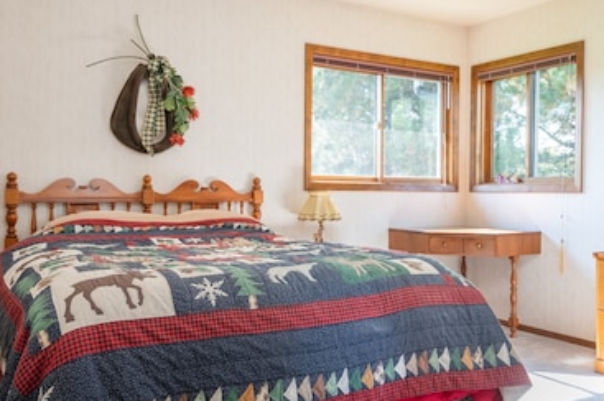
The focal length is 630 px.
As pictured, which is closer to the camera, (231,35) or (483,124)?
(231,35)

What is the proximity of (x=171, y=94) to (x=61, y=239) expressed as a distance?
3.76ft

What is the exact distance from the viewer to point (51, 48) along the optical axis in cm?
366

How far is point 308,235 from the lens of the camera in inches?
177

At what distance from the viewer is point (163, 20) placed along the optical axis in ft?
13.1

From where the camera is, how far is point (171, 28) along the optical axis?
158 inches

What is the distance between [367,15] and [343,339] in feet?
10.9

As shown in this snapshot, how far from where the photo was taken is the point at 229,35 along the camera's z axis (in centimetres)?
421

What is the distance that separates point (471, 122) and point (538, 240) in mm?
1196

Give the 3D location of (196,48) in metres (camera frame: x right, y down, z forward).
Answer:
(-0.68, -0.99, 4.10)

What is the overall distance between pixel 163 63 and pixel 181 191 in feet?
2.62

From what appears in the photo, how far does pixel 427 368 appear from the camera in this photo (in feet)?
7.16

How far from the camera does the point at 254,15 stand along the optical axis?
4306 millimetres

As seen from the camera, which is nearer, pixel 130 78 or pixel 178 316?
pixel 178 316

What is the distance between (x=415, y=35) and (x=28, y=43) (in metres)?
2.85

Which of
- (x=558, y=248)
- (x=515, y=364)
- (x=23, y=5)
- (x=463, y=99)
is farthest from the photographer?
(x=463, y=99)

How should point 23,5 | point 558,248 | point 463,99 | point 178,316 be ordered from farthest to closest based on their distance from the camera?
1. point 463,99
2. point 558,248
3. point 23,5
4. point 178,316

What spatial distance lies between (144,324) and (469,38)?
4267 mm

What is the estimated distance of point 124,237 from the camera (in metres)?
3.32

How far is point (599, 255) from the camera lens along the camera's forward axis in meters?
3.56

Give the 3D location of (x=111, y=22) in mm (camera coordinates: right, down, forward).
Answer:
(-1149, -1080, 3836)

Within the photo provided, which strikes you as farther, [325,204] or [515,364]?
[325,204]

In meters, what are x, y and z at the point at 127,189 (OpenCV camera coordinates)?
(-1.06, -0.07, 3.86)
